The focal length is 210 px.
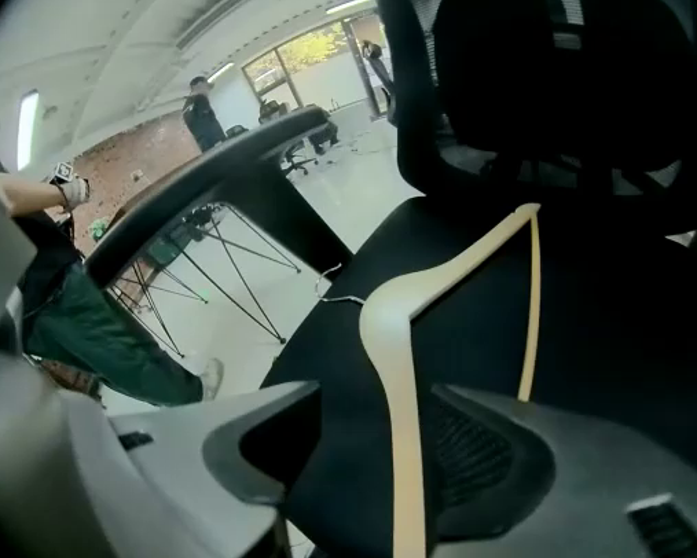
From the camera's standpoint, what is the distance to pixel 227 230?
8.005ft

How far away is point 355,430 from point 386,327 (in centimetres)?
8.8

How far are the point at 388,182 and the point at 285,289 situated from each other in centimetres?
120.7

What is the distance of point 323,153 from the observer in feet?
10.062

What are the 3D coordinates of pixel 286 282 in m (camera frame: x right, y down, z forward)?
(-0.371, 0.020, 1.232)

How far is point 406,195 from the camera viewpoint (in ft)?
4.621

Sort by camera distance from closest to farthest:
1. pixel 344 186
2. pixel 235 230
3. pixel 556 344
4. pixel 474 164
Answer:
pixel 556 344 → pixel 474 164 → pixel 344 186 → pixel 235 230

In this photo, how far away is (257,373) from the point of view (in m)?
0.873

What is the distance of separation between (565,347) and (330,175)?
2518 mm

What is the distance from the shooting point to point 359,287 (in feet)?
0.741

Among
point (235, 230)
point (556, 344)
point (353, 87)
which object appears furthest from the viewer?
point (353, 87)

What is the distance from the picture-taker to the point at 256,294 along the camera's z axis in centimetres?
128.4

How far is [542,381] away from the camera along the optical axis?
104 mm

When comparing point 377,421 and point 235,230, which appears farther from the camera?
point 235,230

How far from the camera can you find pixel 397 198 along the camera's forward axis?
56.03 inches

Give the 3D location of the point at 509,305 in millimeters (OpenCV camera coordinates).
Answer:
(142, 24, 151)

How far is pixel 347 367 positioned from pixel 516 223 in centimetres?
25.4

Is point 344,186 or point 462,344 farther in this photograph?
point 344,186

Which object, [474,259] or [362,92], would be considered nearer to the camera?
[474,259]

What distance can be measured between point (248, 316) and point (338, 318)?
112.2 cm

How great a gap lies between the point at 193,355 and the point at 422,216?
1.544m

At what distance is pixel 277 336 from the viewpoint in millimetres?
963

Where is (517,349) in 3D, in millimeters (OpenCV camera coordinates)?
(131, 57, 126)
